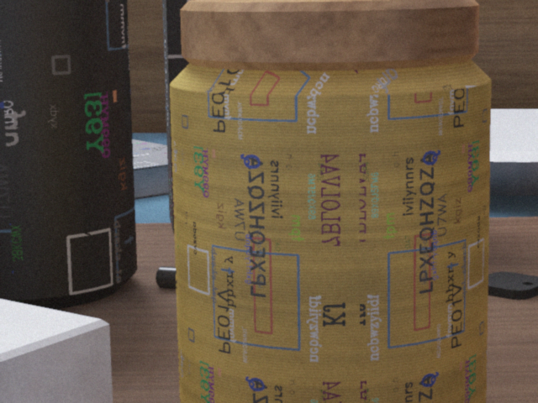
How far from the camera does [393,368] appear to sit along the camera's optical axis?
0.903ft

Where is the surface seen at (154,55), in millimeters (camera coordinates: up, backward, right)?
(108, -904, -85)

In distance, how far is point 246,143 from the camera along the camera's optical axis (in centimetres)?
27.0

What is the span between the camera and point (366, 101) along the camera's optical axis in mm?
263

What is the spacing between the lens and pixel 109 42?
16.42 inches

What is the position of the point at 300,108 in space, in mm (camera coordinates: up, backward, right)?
(20, -264, 7)

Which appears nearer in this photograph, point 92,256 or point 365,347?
point 365,347

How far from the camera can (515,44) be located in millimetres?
868

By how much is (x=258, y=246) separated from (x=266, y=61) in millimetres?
41

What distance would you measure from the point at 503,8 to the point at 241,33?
0.628 meters

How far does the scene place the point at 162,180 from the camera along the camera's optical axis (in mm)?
652

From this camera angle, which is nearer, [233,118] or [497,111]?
[233,118]

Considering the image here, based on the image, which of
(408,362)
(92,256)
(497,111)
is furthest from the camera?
(497,111)

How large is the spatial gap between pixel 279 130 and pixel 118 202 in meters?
0.173

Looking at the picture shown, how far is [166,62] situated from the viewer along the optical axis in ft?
1.790

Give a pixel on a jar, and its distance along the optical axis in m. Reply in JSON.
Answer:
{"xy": [331, 201], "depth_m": 0.266}

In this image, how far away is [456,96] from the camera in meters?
0.273

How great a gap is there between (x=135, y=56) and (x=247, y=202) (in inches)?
25.58
